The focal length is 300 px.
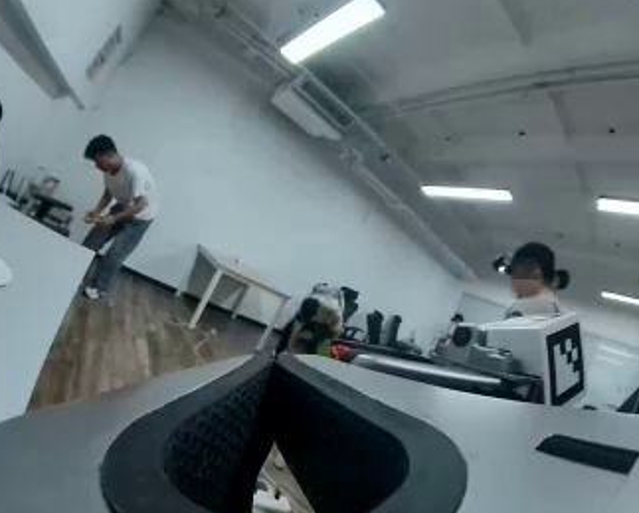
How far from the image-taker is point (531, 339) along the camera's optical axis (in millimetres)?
190

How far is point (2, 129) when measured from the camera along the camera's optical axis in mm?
1229

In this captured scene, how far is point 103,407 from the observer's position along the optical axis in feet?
0.205

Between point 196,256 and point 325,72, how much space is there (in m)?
2.869

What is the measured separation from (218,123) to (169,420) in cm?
392.6

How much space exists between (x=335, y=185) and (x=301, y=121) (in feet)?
3.908

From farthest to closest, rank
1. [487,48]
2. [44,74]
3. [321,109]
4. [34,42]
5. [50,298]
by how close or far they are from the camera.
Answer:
1. [321,109]
2. [487,48]
3. [44,74]
4. [34,42]
5. [50,298]

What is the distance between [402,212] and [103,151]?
4.840 m

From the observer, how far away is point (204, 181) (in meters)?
3.485

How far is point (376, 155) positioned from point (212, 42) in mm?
2850

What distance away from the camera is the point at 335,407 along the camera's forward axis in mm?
84

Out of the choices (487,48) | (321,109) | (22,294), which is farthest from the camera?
(321,109)

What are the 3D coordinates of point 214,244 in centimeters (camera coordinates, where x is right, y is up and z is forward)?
(-137.2, 13.8, 378.5)

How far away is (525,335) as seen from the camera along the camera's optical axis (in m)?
0.198

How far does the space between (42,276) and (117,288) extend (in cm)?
251.8

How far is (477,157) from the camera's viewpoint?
12.636 ft

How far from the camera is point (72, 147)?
246.1 cm

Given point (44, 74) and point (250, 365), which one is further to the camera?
point (44, 74)

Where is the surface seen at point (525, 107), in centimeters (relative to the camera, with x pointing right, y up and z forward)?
(220.5, 144.8, 267.4)

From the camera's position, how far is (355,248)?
16.948 feet

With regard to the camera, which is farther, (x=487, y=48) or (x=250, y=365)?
(x=487, y=48)

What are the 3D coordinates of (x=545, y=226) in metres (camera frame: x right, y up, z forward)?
(4.026, 0.409, 4.867)

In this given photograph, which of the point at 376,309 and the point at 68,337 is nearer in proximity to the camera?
the point at 68,337
